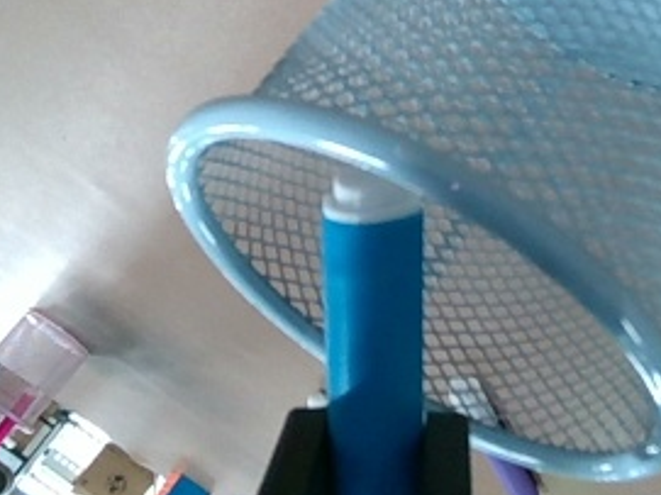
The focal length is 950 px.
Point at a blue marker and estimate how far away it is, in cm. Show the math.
Pixel: (374, 379)
Endpoints: (330, 436), (420, 436)
Size in the image = 420 - 330 = 90 px
Real size: about 1.4 cm
Distance = focal length * real size / size in the image = 950 * 1.4 / 90 = 14.8 cm
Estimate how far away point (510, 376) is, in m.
0.178
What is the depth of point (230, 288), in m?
0.545
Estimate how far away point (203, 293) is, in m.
0.588
